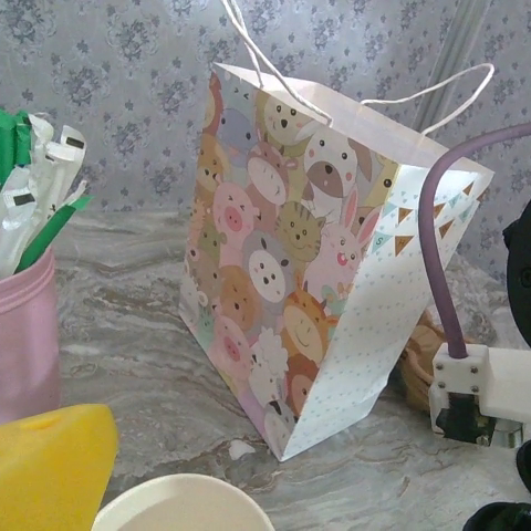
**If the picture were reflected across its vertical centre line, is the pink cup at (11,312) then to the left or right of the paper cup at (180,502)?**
right

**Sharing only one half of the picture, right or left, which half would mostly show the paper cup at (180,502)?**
left

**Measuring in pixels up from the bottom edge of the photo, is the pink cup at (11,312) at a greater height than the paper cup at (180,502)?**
yes

